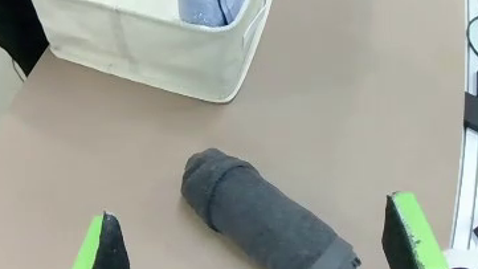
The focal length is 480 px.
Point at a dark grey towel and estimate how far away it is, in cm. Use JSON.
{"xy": [280, 233], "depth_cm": 44.8}
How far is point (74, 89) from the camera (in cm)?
63.2
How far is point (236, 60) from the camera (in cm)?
56.9
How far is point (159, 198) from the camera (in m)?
0.55
